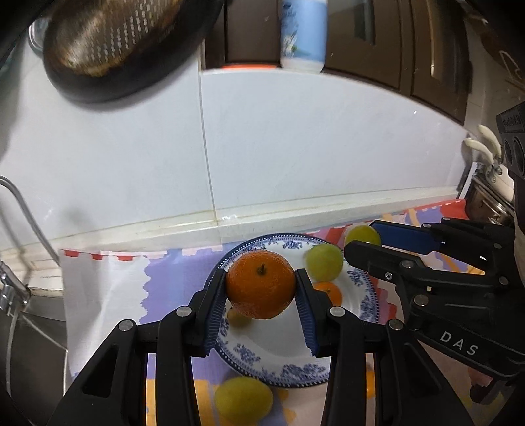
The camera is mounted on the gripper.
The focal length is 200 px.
Looking at this photo, is the blue-patterned white plate or the patterned cloth farther from where the picture was taken?
1) the patterned cloth
2) the blue-patterned white plate
1) the patterned cloth
Does the orange mandarin measure wider than 2 cm across?
1) Yes
2) No
1) Yes
Estimate the camera's range to the orange mandarin.
1) 43 cm
2) 9 cm
3) 20 cm
4) 4 cm
2) 9 cm
How far does the patterned cloth at pixel column 105, row 295 sit from the orange mandarin at pixel column 261, row 295?
1) 15 cm
2) 9 cm
3) 5 cm
4) 27 cm
4) 27 cm
